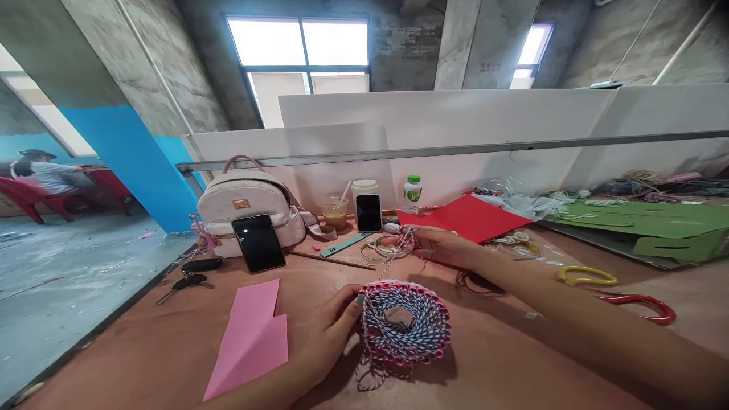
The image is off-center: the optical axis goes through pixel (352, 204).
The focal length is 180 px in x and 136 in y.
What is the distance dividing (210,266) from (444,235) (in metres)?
0.532

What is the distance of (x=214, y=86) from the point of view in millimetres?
2499

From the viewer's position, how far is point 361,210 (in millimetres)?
1126

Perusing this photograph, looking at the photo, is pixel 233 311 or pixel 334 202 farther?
pixel 334 202

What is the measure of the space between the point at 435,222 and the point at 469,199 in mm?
180

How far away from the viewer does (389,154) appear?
55.3 centimetres

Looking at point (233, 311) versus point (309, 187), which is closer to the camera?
point (233, 311)

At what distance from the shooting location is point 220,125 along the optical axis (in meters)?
2.758

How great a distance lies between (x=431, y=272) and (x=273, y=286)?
1.085ft

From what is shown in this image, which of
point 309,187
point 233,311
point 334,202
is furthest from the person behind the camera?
point 309,187

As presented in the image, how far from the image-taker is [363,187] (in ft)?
1.810

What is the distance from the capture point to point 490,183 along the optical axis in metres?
0.677

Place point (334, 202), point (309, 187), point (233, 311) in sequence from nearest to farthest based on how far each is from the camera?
point (233, 311) < point (334, 202) < point (309, 187)

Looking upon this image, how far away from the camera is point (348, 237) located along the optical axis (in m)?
0.535

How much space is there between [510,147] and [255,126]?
3.994 meters

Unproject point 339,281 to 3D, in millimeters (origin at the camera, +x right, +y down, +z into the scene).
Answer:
(-27, 212, 372)

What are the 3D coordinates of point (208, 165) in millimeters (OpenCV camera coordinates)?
(-414, -147, 518)

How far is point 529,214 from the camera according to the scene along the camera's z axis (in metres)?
0.545

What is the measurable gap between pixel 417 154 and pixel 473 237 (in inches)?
14.26

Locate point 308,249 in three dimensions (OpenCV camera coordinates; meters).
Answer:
(-0.120, 0.161, 0.488)

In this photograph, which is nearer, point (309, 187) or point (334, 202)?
point (334, 202)

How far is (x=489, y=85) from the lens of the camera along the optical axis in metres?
1.633

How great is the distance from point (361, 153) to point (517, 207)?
54.9 cm
